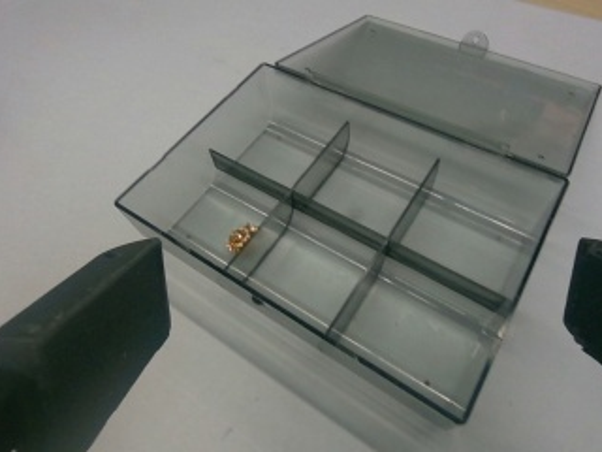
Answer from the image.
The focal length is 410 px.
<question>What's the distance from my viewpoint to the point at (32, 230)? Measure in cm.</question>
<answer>25.9</answer>
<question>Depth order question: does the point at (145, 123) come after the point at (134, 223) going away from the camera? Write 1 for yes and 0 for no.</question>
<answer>1</answer>
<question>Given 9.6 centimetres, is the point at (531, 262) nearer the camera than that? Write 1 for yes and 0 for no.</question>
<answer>0</answer>
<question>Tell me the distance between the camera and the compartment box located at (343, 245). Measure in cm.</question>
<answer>22.3</answer>
